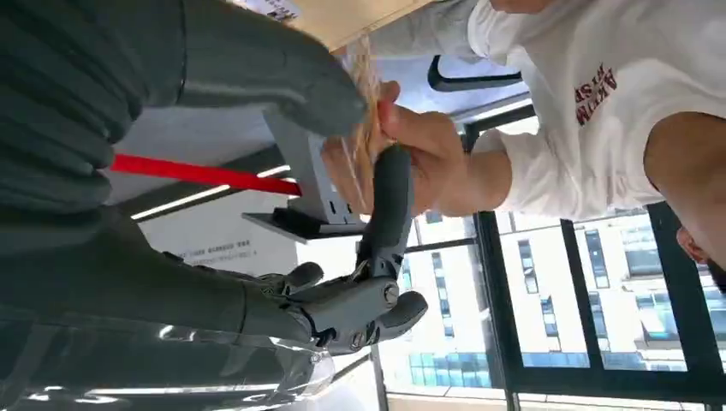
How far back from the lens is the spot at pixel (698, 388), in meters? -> Approximately 2.365 m.
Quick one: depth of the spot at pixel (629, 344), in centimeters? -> Approximately 270.7 cm.
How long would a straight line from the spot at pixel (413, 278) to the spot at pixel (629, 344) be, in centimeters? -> Approximately 177.6 cm.
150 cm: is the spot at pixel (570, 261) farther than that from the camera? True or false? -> True.
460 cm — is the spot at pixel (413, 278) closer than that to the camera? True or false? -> True.
